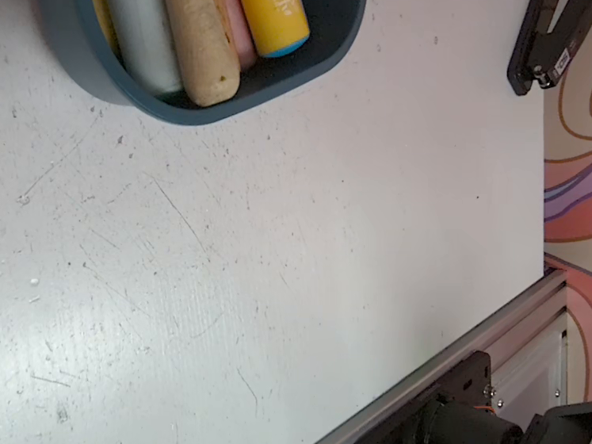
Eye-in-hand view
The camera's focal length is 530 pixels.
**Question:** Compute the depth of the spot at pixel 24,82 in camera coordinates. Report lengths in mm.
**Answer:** 213 mm

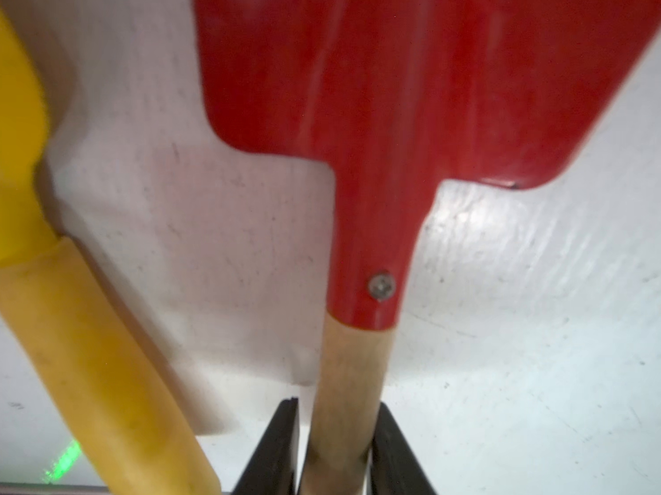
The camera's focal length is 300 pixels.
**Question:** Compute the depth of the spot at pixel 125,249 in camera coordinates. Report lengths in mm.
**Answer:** 75 mm

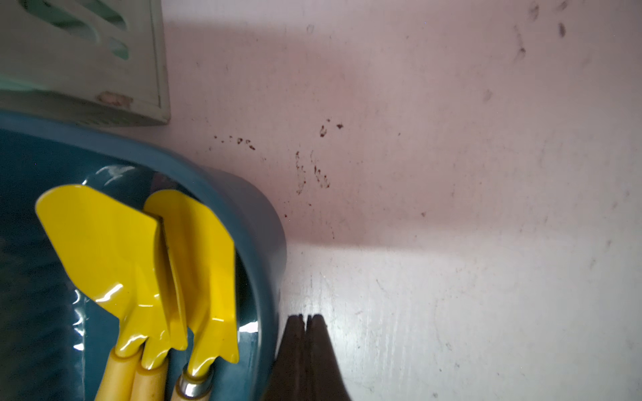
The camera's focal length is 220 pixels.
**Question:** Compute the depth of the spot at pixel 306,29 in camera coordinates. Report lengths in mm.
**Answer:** 115 mm

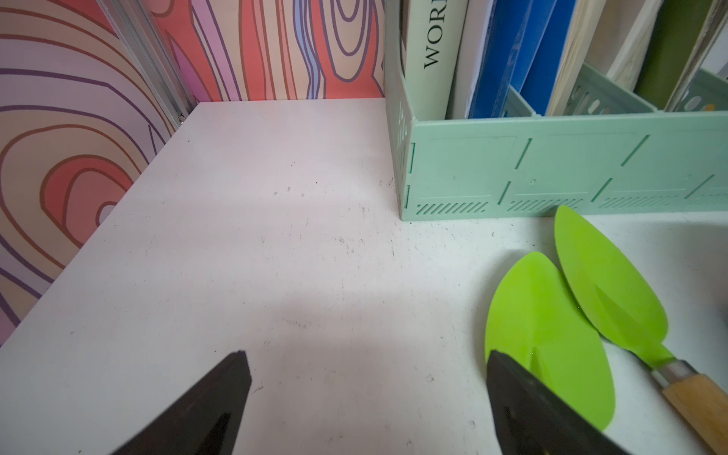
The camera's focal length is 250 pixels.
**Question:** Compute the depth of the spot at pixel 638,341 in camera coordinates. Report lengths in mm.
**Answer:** 156 mm

